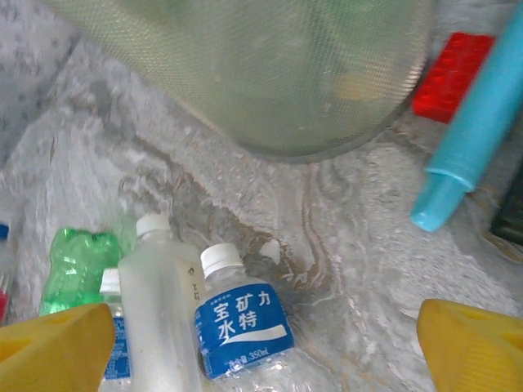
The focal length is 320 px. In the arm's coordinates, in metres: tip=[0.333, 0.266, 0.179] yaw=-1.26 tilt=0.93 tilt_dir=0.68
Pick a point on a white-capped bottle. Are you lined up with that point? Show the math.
White-capped bottle: pixel (162, 286)
Spot straight below the gripper: (363, 324)
Gap right in the image ~ -0.139 m
Gap up in the image ~ 0.030 m
Image right, in the arm's axes = (cos(yaw), sin(yaw)) = (cos(-1.26), sin(-1.26)) = (0.306, -0.952)
Image up, in the arm's axes = (-sin(yaw), cos(yaw)) = (0.952, 0.306)
Move = gap right * image right + gap up * image up = -0.139 * (0.306, -0.952) + 0.030 * (0.952, 0.306) = (-0.014, 0.142) m
Target = tip + move = (0.333, 0.266) + (-0.014, 0.142) = (0.319, 0.408) m
Length of the move = sqrt((-0.014)**2 + 0.142**2) = 0.143 m
Lined up (within 0.02 m)? 0.143 >= 0.02, so no
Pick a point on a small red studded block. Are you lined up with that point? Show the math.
Small red studded block: pixel (444, 89)
Spot straight below the gripper: (363, 324)
Gap right in the image ~ 0.085 m
Gap up in the image ~ 0.156 m
Image right, in the arm's axes = (cos(yaw), sin(yaw)) = (cos(-1.26), sin(-1.26)) = (0.306, -0.952)
Image up, in the arm's axes = (-sin(yaw), cos(yaw)) = (0.952, 0.306)
Move = gap right * image right + gap up * image up = 0.085 * (0.306, -0.952) + 0.156 * (0.952, 0.306) = (0.175, -0.033) m
Target = tip + move = (0.333, 0.266) + (0.175, -0.033) = (0.508, 0.233) m
Length of the move = sqrt(0.175**2 + (-0.033)**2) = 0.178 m
Lined up (within 0.02 m)? 0.178 >= 0.02, so no
